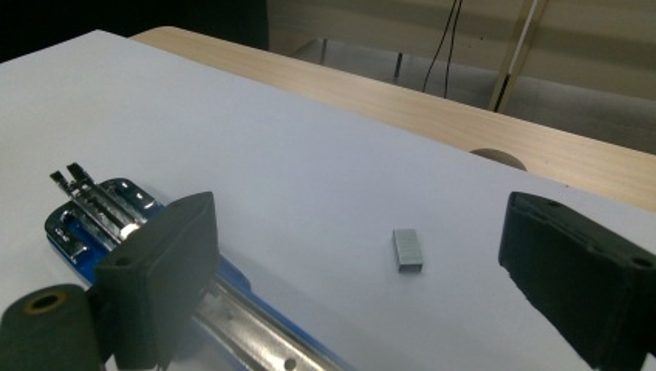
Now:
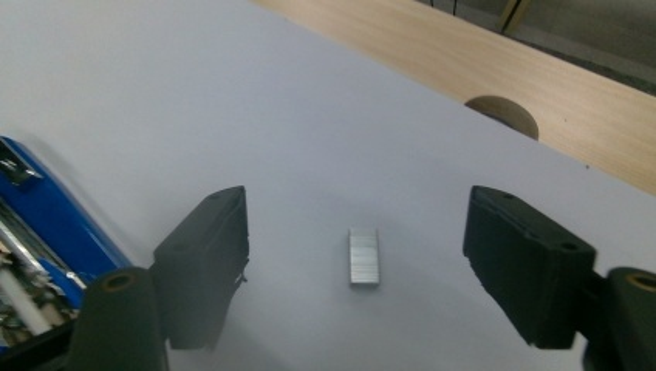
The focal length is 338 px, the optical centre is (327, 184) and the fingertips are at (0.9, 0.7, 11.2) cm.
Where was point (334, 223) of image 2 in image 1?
[376, 225]
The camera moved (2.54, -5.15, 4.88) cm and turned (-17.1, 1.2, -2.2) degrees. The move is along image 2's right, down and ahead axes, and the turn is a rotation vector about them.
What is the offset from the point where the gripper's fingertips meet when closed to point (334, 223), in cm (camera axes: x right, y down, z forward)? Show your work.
Match in image 1: (376, 225)
Lens distortion: small
Without the rotation = (376, 225) rotated by (17.1, -1.2, 2.2) degrees = (369, 125)
Disparity in y = 125 - 223 = -98 px
Pixels from centre = 125 - 184 = -59 px
Depth = (focal length × move down - pixels from centre × move ahead) / disparity = (338 × (-5.15) - (-59) × 4.88) / (-98) = (-1740.7 - (-287.92)) / (-98) = -1452.78 / (-98) = 14.8 cm
Right of the camera = (x - centre x) × depth / focal length = (334 - 327) × 14.8 / 338 = 0.3 cm
Down from the camera = (y - centre y) × depth / focal length = (223 - 184) × 14.8 / 338 = 1.7 cm
Offset = (right, down, depth) - fingertips = (0.3, 1.7, 14.8) - (0.9, 0.7, 11.2) = (-0.6, 1.0, 3.6) cm
Between the fingers? no
